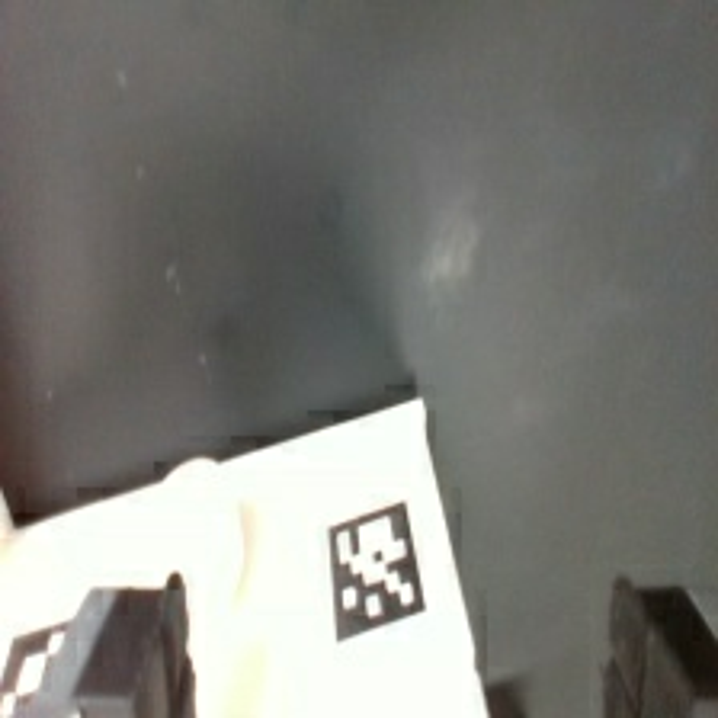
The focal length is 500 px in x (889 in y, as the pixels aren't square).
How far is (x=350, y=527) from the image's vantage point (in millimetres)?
131

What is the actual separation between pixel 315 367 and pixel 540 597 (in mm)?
97

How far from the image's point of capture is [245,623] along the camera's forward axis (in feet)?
0.397

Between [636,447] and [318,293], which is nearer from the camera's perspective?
[318,293]

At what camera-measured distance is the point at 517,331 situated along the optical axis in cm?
14.4

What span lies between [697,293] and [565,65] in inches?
2.47

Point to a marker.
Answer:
(386, 572)

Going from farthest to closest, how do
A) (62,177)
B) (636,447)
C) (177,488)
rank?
1. (636,447)
2. (177,488)
3. (62,177)

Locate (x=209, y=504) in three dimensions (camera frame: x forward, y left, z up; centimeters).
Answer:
(13.2, 4.0, -2.2)

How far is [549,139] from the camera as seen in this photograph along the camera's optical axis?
0.129 m

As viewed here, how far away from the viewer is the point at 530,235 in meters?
0.136

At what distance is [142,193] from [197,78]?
20 mm

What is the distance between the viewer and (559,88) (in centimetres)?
12.5

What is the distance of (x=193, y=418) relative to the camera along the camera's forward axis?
0.137m

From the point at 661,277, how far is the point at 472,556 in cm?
7.4

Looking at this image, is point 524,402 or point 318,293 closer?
point 318,293

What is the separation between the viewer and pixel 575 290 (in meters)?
0.143

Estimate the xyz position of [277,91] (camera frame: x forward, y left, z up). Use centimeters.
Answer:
(11.5, 2.0, 3.4)
